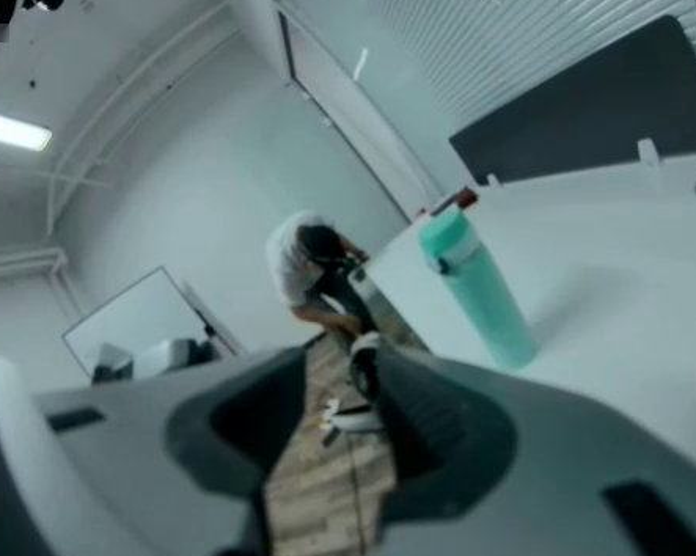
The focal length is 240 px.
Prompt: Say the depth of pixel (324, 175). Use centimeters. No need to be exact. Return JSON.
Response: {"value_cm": 207}

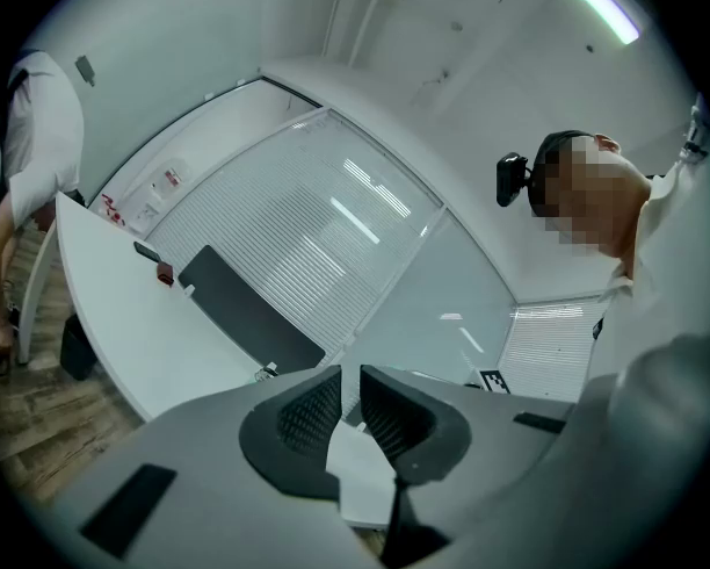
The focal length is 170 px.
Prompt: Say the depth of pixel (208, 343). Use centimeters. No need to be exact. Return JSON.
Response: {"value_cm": 53}

